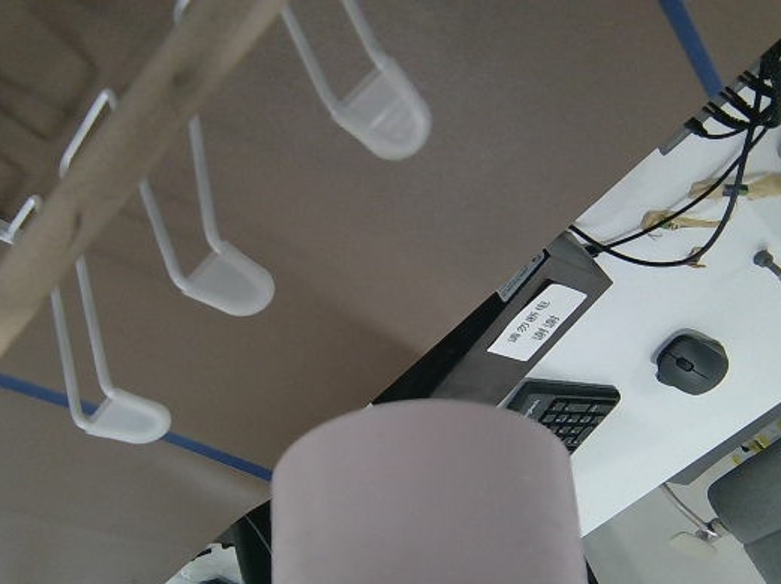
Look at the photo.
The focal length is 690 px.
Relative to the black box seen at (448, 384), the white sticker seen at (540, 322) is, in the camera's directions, 0.073 m right, 0.052 m up and 0.021 m back.
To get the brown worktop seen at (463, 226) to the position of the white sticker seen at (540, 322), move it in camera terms 0.082 m right, 0.052 m down and 0.145 m forward.
